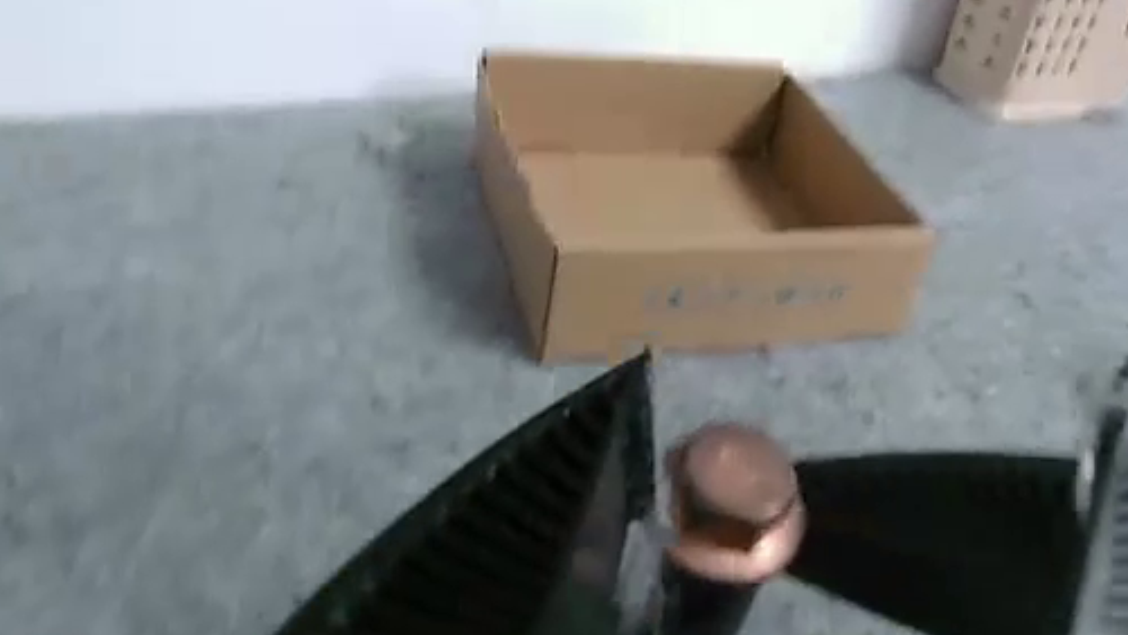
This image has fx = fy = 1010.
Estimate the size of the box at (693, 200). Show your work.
Actual span ≈ 16.7 cm
Opposite edges: (489, 208), (896, 193)
Span in the image = √((896 - 489)² + (208 - 193)²) = 407 px
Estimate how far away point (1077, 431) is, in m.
0.387
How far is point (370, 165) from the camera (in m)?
0.444
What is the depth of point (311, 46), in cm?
46.6
